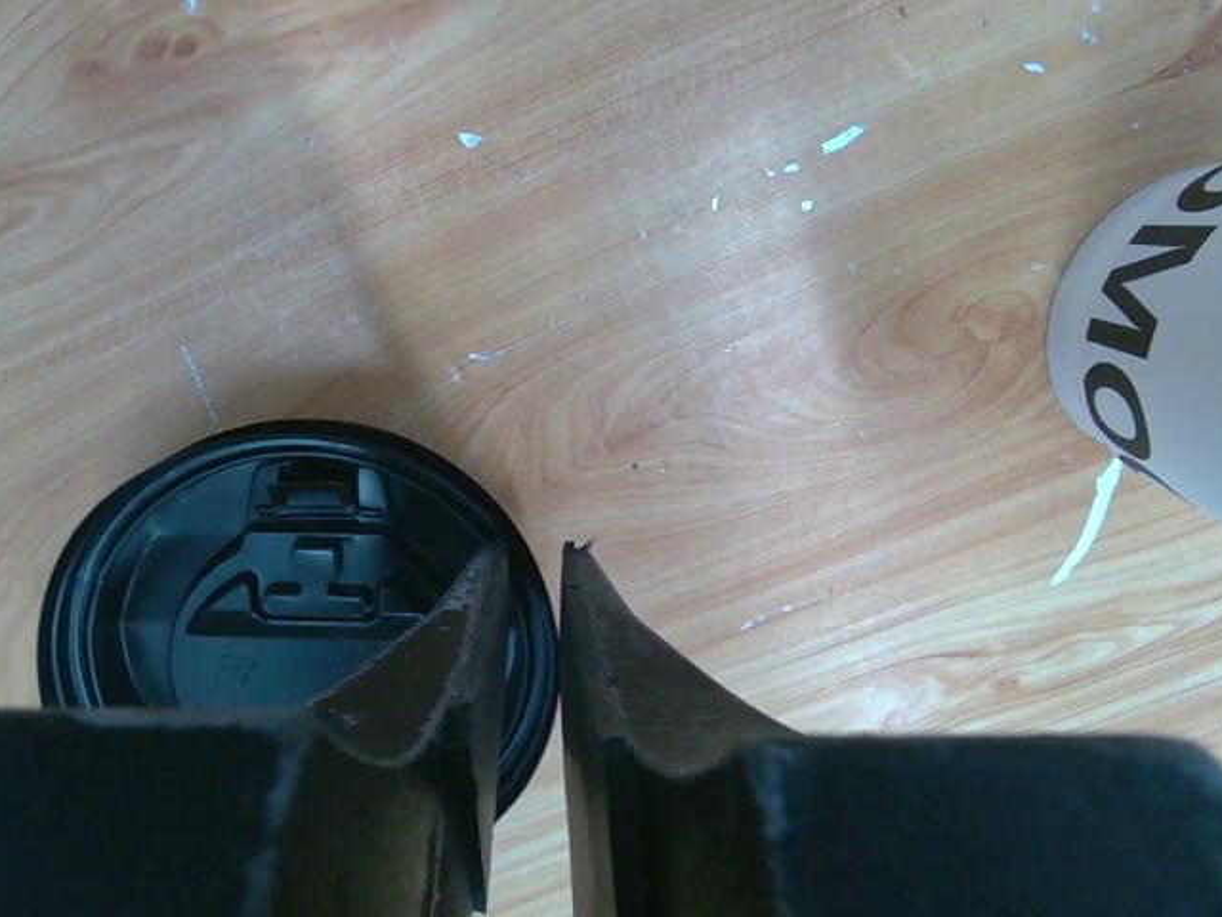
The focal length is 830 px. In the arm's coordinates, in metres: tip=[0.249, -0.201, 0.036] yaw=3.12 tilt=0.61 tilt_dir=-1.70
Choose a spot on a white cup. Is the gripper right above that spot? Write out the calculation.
White cup: at (1192, 314)
Spot straight below the gripper: (524, 513)
Offset right in the image ≈ 0.105 m
Offset up in the image ≈ 0.046 m
Image right, in the arm's axes = (cos(yaw), sin(yaw)) = (cos(3.12), sin(3.12)) = (-1.000, 0.022)
Image up, in the arm's axes = (-sin(yaw), cos(yaw)) = (-0.022, -1.000)
Move = offset right * image right + offset up * image up = 0.105 * (-1.000, 0.022) + 0.046 * (-0.022, -1.000) = (-0.106, -0.044) m
Goal = tip + move = (0.249, -0.201) + (-0.106, -0.044) = (0.143, -0.245) m
Distance to move = sqrt((-0.106)^2 + (-0.044)^2) = 0.115 m
Lined up (within 0.02 m)? 0.115 >= 0.02, so no
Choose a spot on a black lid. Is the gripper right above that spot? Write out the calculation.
Black lid: at (281, 545)
Spot straight below the gripper: (524, 513)
Offset right in the image ≈ -0.047 m
Offset up in the image ≈ 0.000 m
Image right, in the arm's axes = (cos(yaw), sin(yaw)) = (cos(3.12), sin(3.12)) = (-1.000, 0.022)
Image up, in the arm's axes = (-sin(yaw), cos(yaw)) = (-0.022, -1.000)
Move = offset right * image right + offset up * image up = -0.047 * (-1.000, 0.022) + 0.000 * (-0.022, -1.000) = (0.047, -0.001) m
Goal = tip + move = (0.249, -0.201) + (0.047, -0.001) = (0.296, -0.202) m
Distance to move = sqrt(0.047^2 + (-0.001)^2) = 0.047 m
Lined up (within 0.02 m)? 0.047 >= 0.02, so no
